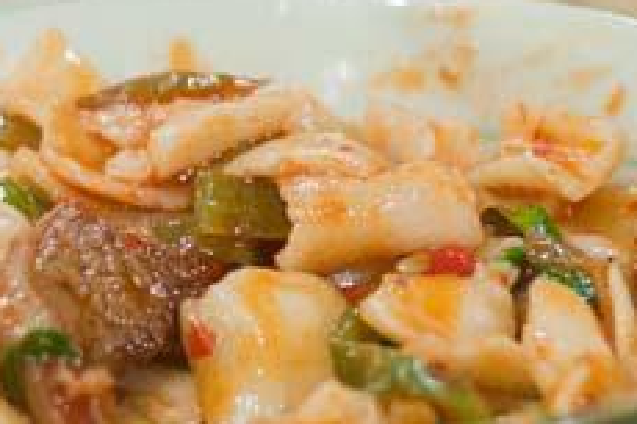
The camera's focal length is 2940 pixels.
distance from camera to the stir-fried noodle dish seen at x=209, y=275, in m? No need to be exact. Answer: 0.44 m, roughly.
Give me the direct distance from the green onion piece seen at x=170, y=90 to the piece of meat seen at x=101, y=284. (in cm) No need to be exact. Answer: 7 cm
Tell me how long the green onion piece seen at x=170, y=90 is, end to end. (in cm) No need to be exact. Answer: Roughly 3 cm at its longest.
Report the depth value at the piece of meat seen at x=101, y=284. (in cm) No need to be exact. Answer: It's 42 cm away.
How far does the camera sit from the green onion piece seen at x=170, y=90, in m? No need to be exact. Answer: The camera is 0.48 m from the green onion piece seen at x=170, y=90.
